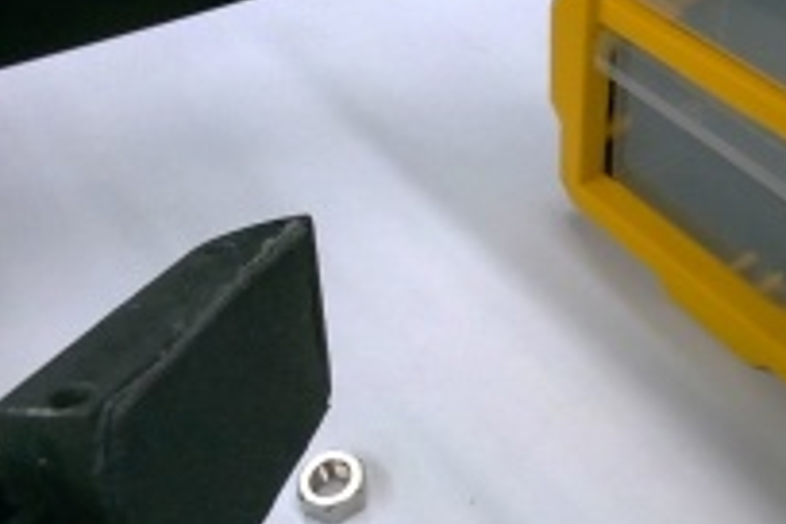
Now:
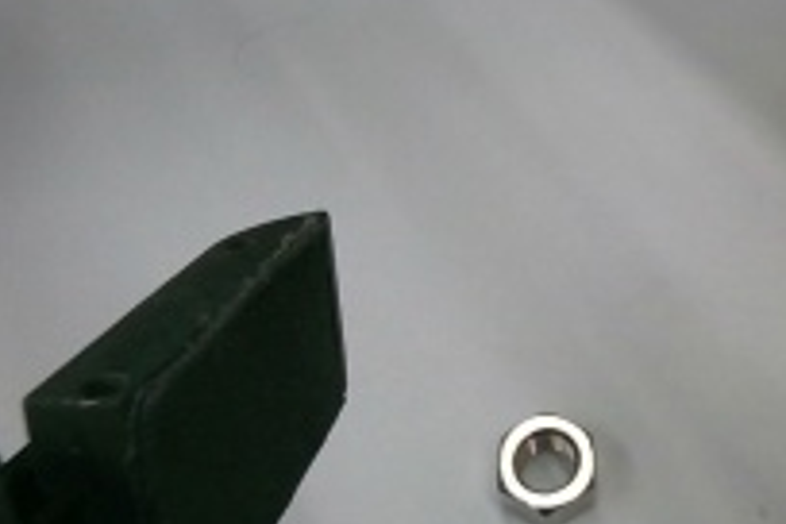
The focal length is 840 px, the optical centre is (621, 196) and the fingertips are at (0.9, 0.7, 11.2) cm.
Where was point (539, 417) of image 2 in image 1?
[327, 451]
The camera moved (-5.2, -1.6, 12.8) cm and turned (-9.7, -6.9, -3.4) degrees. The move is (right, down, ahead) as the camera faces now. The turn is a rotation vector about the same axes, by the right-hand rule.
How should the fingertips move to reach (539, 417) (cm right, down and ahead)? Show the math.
Match in image 1: (327, 451)
Lens distortion: small
Without the rotation = (327, 451) rotated by (9.7, 6.9, 3.4) degrees = (435, 282)
Parallax in y = 282 − 417 = -135 px
Pixels from centre = 282 − 196 = 86 px
Depth = (focal length × move down − pixels from centre × move ahead) ÷ parallax = (840 × (-1.6) − 86 × 12.8) ÷ (-135) = (-1344 − 1100.8) ÷ (-135) = -2444.8 ÷ (-135) = 18.1 cm
Right of the camera = (x − centre x) × depth ÷ focal length = (539 − 621) × 18.1 ÷ 840 = -1.8 cm
Down from the camera = (y − centre y) × depth ÷ focal length = (417 − 196) × 18.1 ÷ 840 = 4.8 cm
From the fingertips = (right, down, depth) − fingertips = (-1.8, 4.8, 18.1) − (0.9, 0.7, 11.2) = (-2.7, 4.1, 6.9) cm
Would the fingertips close on that exact spot? no
